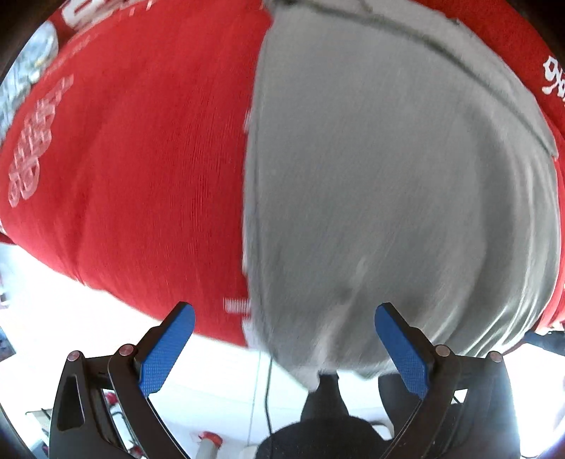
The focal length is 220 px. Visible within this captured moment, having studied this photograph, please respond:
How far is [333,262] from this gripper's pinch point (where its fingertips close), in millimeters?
38

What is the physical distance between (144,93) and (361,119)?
18.1cm

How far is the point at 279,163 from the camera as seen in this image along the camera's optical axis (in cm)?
11.9

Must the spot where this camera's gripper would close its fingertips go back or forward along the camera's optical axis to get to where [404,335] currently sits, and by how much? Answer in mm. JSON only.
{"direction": "back", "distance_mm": 51}

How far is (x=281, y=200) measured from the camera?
0.413 feet

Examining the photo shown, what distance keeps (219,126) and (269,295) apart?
116 millimetres

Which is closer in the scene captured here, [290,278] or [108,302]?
[290,278]

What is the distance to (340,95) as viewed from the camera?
112 millimetres

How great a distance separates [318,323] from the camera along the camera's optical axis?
14.0 centimetres

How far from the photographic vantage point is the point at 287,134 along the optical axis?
0.115m

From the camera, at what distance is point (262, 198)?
0.126 metres

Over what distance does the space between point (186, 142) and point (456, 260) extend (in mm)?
216

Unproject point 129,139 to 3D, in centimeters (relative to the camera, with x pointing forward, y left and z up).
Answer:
(13.2, 12.8, 8.4)

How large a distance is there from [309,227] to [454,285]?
0.127 meters

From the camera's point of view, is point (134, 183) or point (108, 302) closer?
point (134, 183)

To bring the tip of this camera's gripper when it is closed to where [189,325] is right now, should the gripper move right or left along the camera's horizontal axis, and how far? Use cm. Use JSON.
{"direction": "left", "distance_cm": 5.2}

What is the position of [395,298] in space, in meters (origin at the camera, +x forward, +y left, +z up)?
(0.135, -0.077, -0.040)

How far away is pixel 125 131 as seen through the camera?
0.433 ft

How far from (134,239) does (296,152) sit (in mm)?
138

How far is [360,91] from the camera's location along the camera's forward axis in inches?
4.40

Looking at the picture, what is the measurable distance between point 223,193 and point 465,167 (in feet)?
0.571

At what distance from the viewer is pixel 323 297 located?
138 millimetres

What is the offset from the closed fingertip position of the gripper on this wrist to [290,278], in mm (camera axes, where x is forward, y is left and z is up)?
(6, -4, 12)

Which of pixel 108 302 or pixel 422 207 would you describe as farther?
pixel 108 302

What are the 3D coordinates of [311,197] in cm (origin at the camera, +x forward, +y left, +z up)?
(12.5, -1.6, 2.5)
